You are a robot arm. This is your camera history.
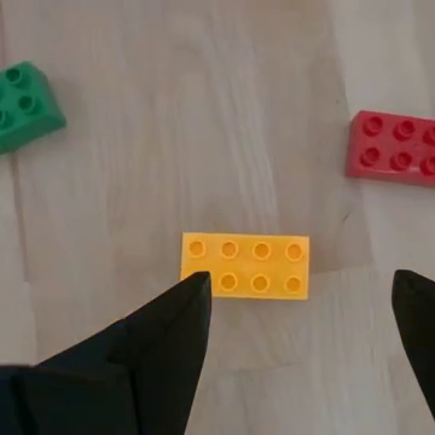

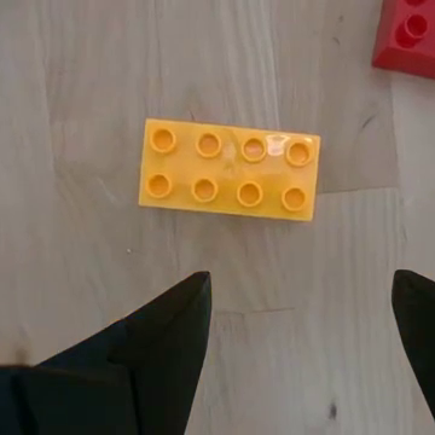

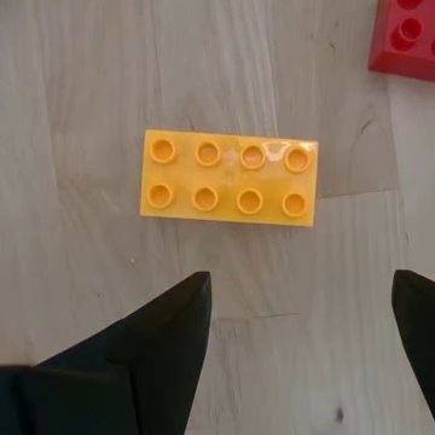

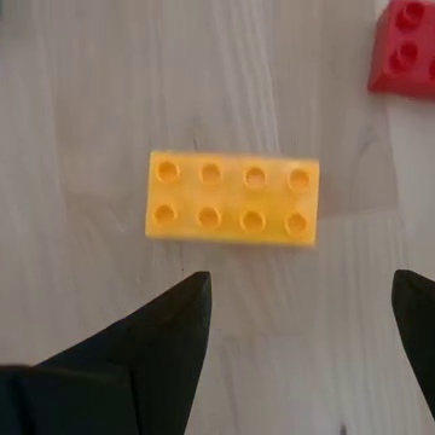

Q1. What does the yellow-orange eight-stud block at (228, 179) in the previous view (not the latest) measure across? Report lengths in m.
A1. About 0.030 m.

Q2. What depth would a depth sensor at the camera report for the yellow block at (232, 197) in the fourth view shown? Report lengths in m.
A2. About 0.142 m.

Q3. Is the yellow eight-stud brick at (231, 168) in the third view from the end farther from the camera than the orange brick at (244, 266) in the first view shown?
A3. No.

